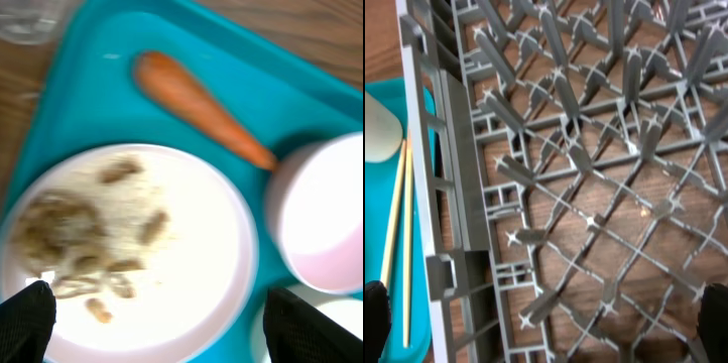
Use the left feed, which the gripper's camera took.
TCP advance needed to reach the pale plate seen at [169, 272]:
128 millimetres
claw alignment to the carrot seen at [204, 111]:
30 millimetres right / 19 millimetres up
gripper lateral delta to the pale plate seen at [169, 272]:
8 millimetres right
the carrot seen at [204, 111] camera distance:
214 millimetres
